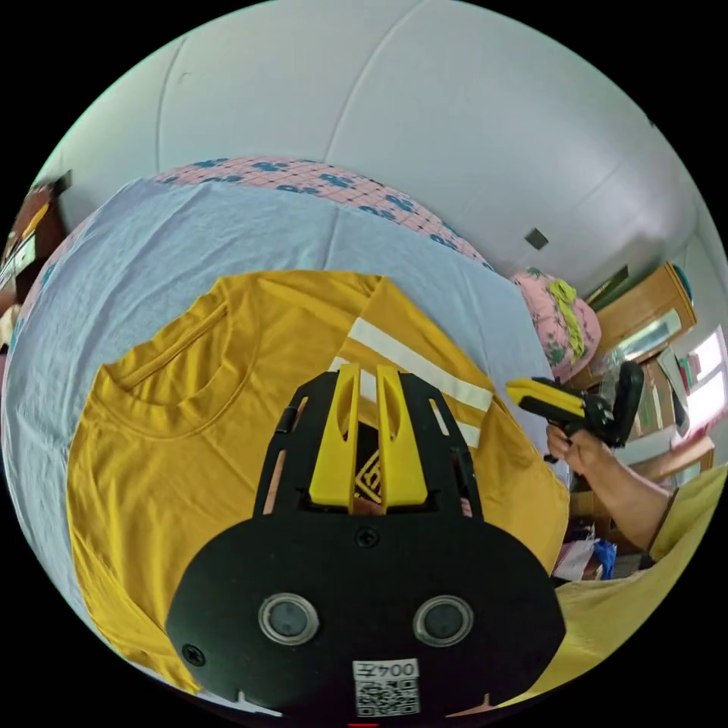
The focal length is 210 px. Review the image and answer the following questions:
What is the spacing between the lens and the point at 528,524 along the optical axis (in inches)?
11.94

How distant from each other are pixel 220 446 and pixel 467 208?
1311mm

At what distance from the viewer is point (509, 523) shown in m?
0.29

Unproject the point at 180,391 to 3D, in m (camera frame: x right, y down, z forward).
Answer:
(-0.221, 0.026, 0.199)

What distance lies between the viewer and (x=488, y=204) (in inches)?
31.81

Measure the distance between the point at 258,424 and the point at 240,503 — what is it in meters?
0.09

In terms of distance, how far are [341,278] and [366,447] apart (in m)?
0.27

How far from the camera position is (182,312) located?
0.23 metres

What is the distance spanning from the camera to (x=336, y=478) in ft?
0.21

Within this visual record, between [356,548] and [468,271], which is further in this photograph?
[468,271]

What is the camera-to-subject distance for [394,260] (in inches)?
17.18

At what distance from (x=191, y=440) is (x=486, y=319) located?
621 mm

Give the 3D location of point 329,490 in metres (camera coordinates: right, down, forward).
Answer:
(-0.012, 0.039, 0.062)

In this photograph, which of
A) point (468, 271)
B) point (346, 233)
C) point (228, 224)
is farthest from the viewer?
point (468, 271)

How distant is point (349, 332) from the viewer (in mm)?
310

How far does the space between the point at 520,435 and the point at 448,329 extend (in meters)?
0.28

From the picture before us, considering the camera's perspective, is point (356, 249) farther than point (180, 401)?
Yes

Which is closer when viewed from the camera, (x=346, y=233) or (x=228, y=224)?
(x=228, y=224)

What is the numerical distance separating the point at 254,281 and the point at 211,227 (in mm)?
199

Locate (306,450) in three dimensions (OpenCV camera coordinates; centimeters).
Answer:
(-2.1, 2.9, 7.3)

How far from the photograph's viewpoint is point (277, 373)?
0.834 feet

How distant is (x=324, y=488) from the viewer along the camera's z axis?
0.204ft

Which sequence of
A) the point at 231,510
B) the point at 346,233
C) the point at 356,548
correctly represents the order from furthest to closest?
the point at 346,233
the point at 231,510
the point at 356,548
